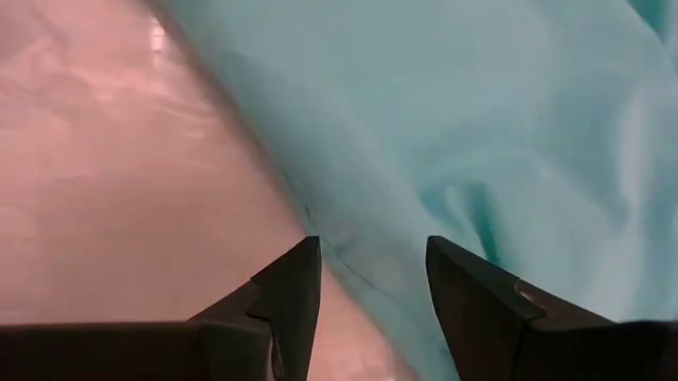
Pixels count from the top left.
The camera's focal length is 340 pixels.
the turquoise cloth @ (462, 120) alignment move from the gripper axis:
right: 46mm, up: 33mm
